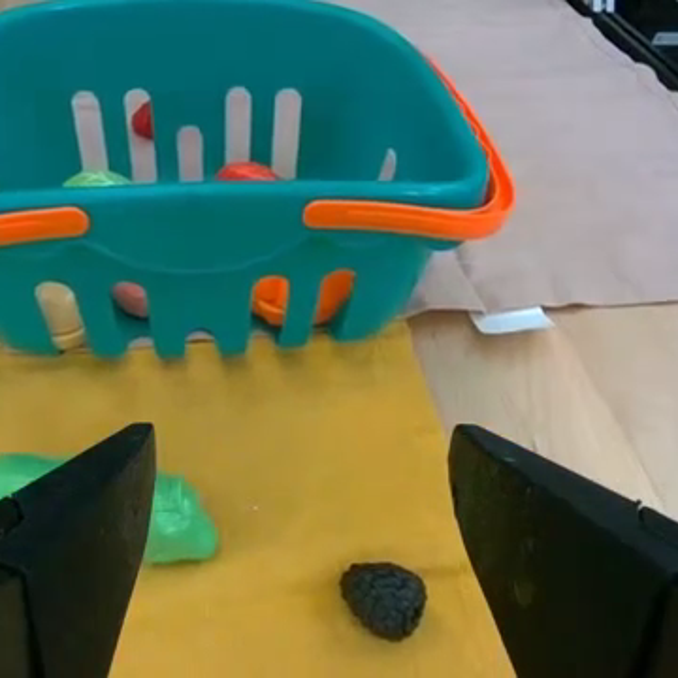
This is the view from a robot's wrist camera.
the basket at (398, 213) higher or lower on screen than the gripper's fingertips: higher
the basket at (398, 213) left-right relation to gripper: right
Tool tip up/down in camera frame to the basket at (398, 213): up
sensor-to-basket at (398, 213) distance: 19.0cm
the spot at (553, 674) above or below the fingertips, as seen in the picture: below
